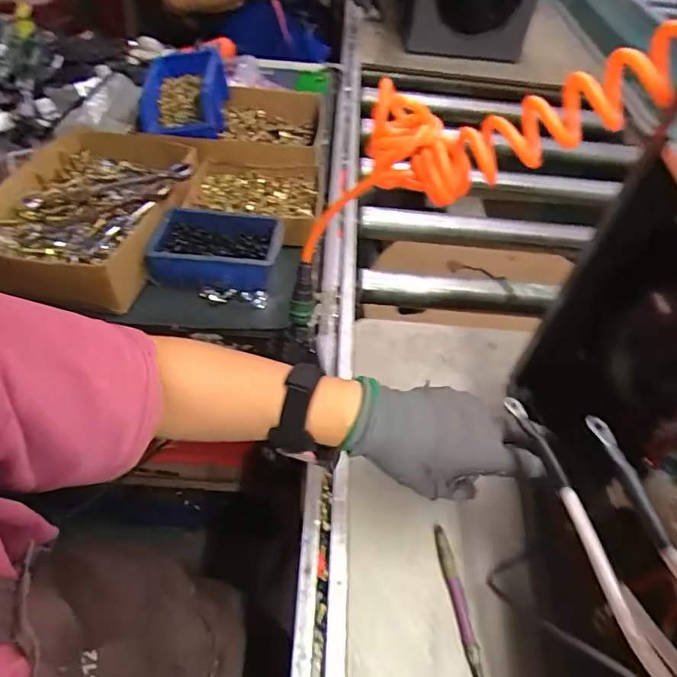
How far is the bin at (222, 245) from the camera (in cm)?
57.1
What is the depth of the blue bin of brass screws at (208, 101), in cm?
69.6
